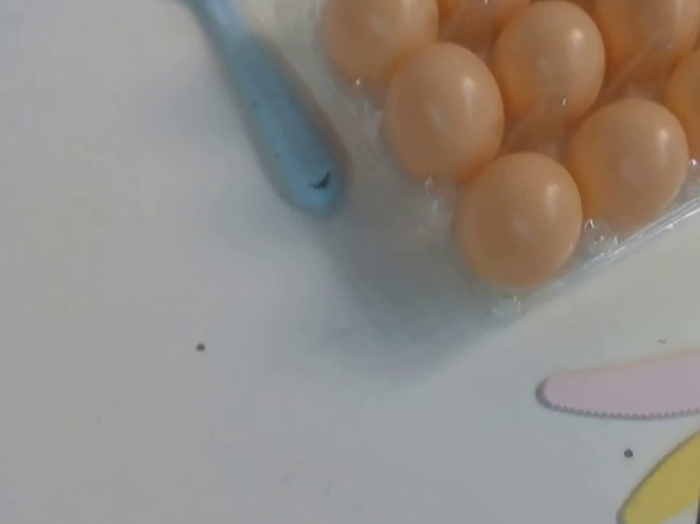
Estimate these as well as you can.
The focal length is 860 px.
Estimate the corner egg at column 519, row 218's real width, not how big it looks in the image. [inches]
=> Around 1.9 inches, I'd say.
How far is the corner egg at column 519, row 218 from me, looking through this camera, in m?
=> Approximately 0.283 metres.
